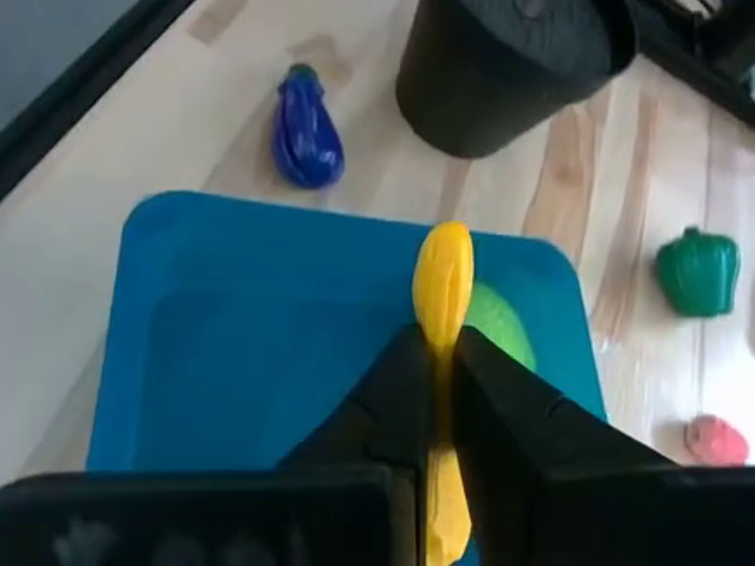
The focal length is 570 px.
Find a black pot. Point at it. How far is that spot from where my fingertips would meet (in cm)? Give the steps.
Where the fingertips would meet: pixel (450, 350), depth ≈ 10.9 cm
Black pot: pixel (497, 66), depth ≈ 26.1 cm
Ahead = object depth - fingertip depth = 26.1 - 10.9 = 15.2 cm
Right of the fingertips ≈ 3.7 cm
Down from the fingertips ≈ -10.6 cm
Total distance = √(ahead² + right² + down²) = √(15.2² + 3.7² + (-10.6)²) = 18.9 cm
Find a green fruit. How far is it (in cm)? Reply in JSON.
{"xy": [493, 318], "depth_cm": 24.4}
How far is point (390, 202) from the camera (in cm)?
31.0
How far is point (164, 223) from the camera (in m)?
0.202
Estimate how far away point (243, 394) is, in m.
0.238
